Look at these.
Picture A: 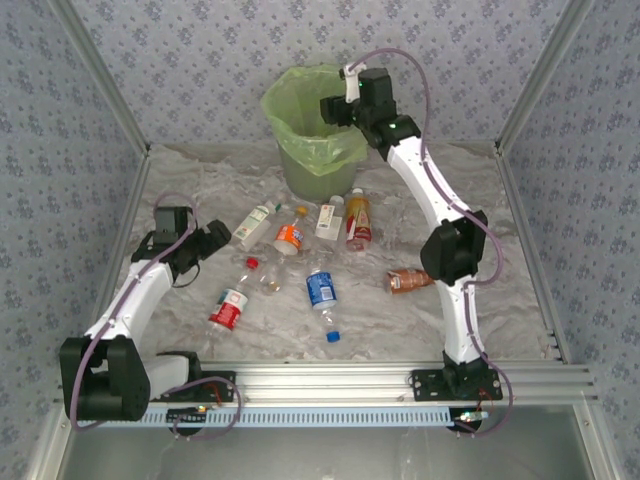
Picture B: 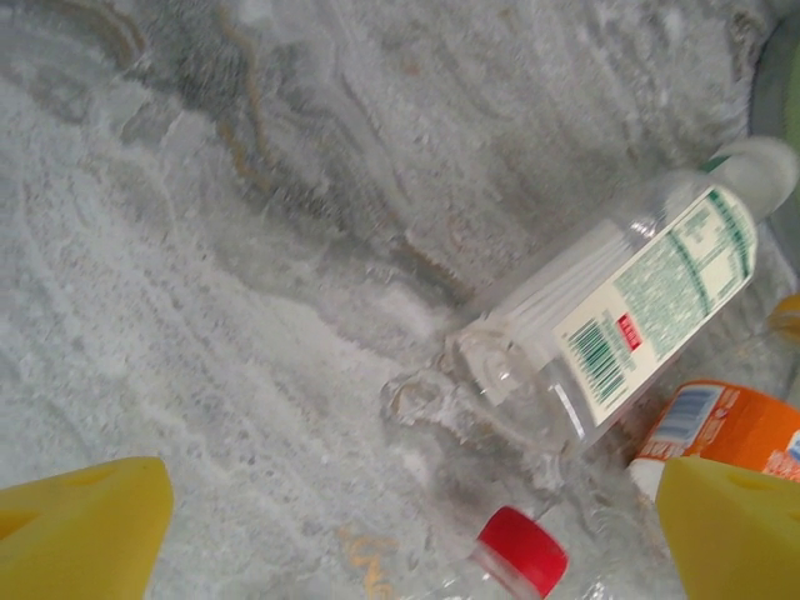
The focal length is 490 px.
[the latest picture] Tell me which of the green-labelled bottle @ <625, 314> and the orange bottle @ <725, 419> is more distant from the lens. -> orange bottle
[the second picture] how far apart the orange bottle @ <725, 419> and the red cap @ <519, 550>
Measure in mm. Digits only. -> 112
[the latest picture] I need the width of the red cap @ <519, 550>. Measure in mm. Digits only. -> 17
